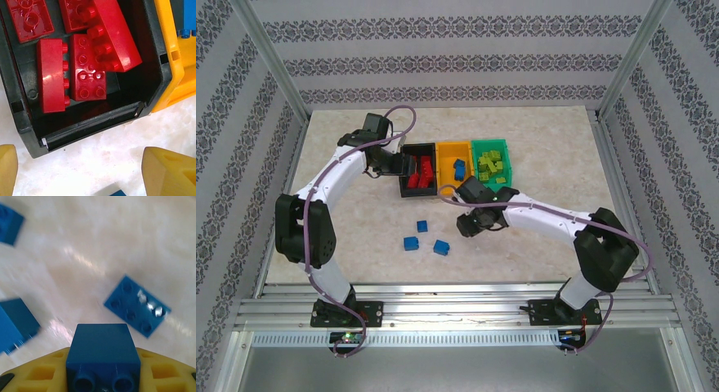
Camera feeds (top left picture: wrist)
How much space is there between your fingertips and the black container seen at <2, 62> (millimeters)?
75
